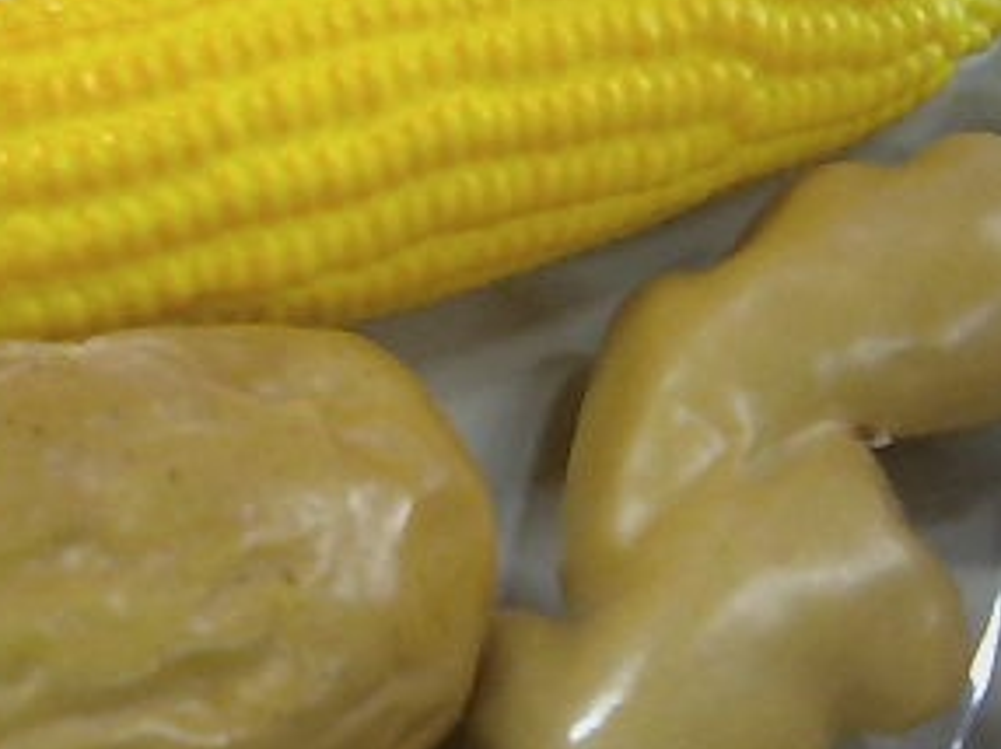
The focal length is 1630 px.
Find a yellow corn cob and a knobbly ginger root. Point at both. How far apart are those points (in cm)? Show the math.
Yellow corn cob: at (362, 120), depth ≈ 18.5 cm
Knobbly ginger root: at (757, 617), depth ≈ 17.6 cm
Difference across the image ≈ 6.9 cm
Depth difference = 18.5 - 17.6 = 0.9 cm
Total distance = sqrt(difference across the image^2 + depth difference^2) = sqrt(6.9^2 + 0.9^2) = 7.0 cm
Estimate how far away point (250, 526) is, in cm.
15.3
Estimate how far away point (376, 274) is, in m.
0.190
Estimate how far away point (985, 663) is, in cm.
20.7
